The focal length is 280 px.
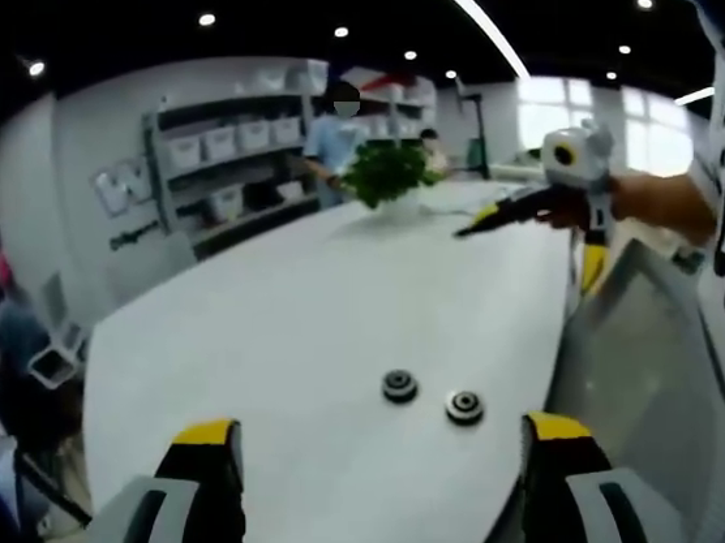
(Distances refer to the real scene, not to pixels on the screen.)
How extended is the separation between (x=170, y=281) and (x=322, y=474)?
100.0cm

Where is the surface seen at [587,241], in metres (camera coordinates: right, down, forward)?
(0.221, -0.035, 0.208)

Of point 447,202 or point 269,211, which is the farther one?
point 269,211

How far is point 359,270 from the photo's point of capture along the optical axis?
0.681 m

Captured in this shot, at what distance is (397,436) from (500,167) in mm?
3536

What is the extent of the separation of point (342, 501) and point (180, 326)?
1.858ft

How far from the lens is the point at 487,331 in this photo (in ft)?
1.288

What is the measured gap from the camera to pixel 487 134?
4.248 meters

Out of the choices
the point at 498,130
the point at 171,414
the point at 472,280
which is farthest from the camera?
the point at 498,130

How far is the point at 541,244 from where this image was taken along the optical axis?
0.668 metres

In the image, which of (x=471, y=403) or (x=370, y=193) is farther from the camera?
(x=370, y=193)

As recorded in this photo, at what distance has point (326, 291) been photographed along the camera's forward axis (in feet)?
1.980

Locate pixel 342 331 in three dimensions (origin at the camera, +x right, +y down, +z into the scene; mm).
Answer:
(-34, 100, 456)

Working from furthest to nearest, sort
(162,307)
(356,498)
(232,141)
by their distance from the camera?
1. (232,141)
2. (162,307)
3. (356,498)

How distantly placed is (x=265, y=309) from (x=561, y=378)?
0.570 meters

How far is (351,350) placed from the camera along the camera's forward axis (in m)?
0.407

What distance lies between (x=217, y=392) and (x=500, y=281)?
55.5 cm

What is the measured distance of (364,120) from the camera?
3.129m

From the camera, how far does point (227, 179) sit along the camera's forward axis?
7.965 feet

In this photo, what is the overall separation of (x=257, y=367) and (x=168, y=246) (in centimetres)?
107.2

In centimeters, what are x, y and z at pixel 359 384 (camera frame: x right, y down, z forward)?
(-0.5, 14.7, 34.1)

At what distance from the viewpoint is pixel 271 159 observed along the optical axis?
2.710 m

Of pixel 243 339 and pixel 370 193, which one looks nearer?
pixel 243 339
